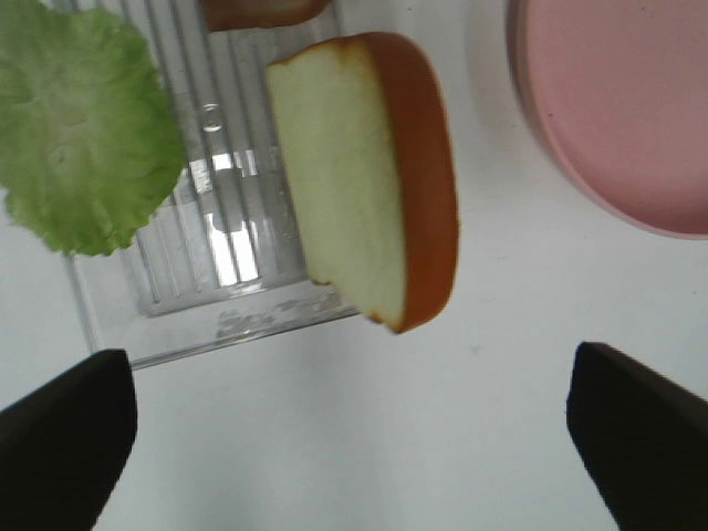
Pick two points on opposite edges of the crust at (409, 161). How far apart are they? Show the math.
Physical size ≈ 9.1 cm
Edge pixels: (392, 33), (431, 318)
Apparent size = √((431 − 392)² + (318 − 33)²) = 288 px
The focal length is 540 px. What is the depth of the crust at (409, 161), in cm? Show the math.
Depth = focal length × physical size / apparent size = 540 × 9.1 / 288 = 17.1 cm
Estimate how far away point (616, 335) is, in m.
0.322
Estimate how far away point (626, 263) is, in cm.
31.4
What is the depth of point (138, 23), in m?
0.262
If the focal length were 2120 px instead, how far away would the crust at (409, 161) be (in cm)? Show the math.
Depth = focal length × physical size / apparent size = 2120 × 9.1 / 288 = 67.0 cm
